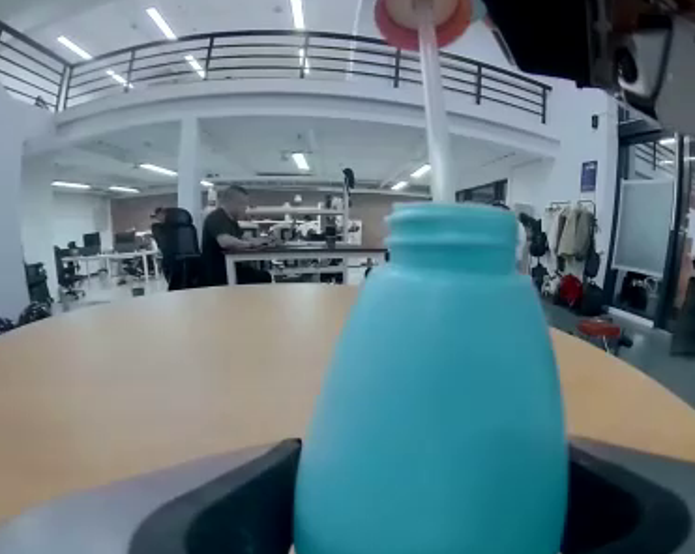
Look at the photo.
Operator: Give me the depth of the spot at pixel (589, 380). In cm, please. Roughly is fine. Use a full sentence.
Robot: The estimated depth of the spot at pixel (589, 380) from the camera is 22 centimetres.
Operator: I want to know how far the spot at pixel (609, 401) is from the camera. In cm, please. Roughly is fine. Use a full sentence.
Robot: Measured from the camera, the spot at pixel (609, 401) is 17 centimetres away.
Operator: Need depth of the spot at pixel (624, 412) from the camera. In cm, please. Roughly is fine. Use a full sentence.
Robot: From the viewpoint of this photo, the spot at pixel (624, 412) is 15 centimetres away.
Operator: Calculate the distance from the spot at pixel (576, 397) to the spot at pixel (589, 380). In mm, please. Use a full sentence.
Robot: Measured point to point, the spot at pixel (576, 397) and the spot at pixel (589, 380) are 48 millimetres apart.
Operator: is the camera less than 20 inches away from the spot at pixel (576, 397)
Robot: yes
